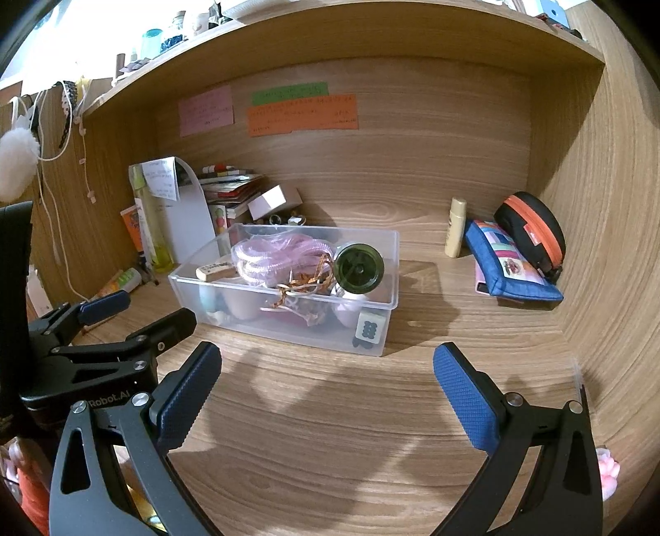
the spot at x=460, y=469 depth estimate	13.5 centimeters.
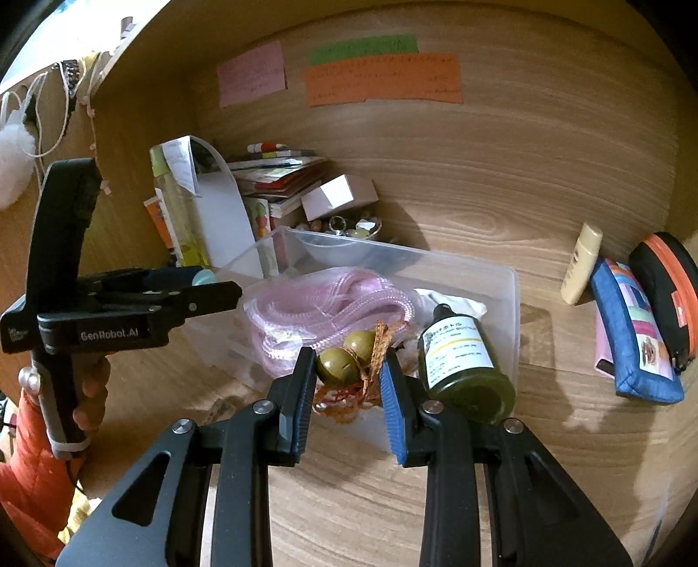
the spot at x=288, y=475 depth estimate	15.9 centimeters.
